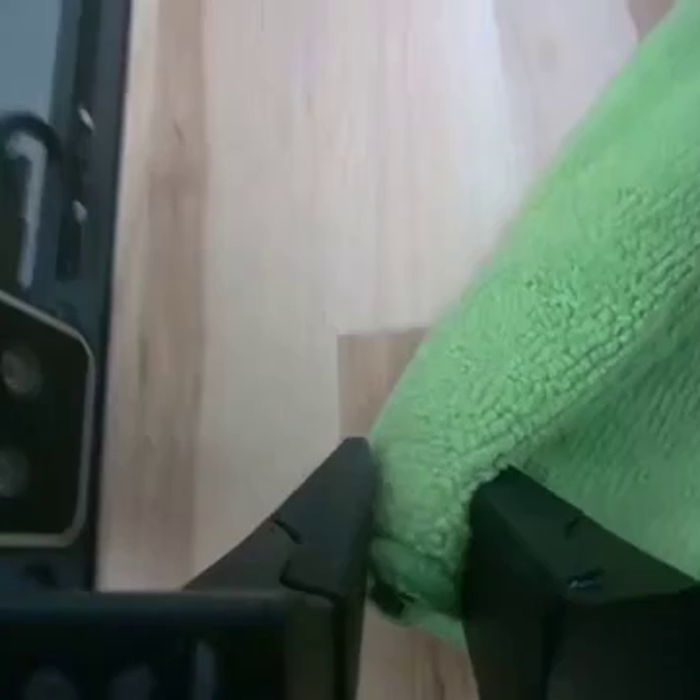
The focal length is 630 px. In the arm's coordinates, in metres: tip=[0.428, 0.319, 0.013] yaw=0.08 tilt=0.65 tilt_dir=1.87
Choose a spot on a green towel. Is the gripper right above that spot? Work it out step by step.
Green towel: pixel (683, 352)
Spot straight below the gripper: (398, 458)
Error right in the picture: about 0.053 m
Error up in the picture: about 0.020 m
Picture right, in the arm's axes = (cos(yaw), sin(yaw)) = (cos(0.08), sin(0.08)) = (0.997, 0.080)
Picture up, in the arm's axes = (-sin(yaw), cos(yaw)) = (-0.080, 0.997)
Move = error right * picture right + error up * picture up = 0.053 * (0.997, 0.080) + 0.020 * (-0.080, 0.997) = (0.051, 0.024) m
Goal = tip + move = (0.428, 0.319) + (0.051, 0.024) = (0.479, 0.343) m
Length of the move = sqrt(0.051^2 + 0.024^2) = 0.056 m
Lined up (within 0.02 m)? 0.056 >= 0.02, so no
